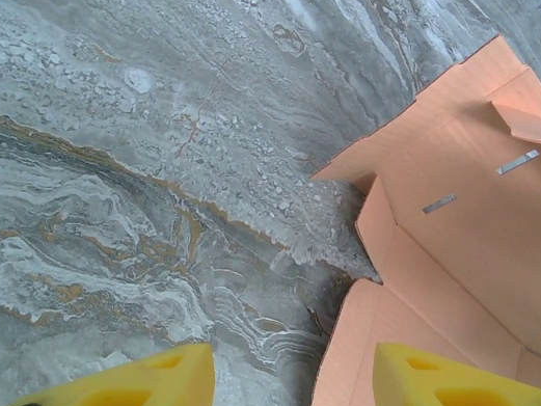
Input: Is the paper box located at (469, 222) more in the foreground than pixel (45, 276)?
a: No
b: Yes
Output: a
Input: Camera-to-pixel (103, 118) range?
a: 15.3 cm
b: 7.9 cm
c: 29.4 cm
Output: a
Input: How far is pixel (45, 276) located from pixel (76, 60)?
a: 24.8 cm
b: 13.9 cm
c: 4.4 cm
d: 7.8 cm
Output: d
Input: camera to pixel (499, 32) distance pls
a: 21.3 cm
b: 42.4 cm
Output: b
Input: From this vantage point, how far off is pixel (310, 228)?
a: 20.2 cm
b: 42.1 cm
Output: a
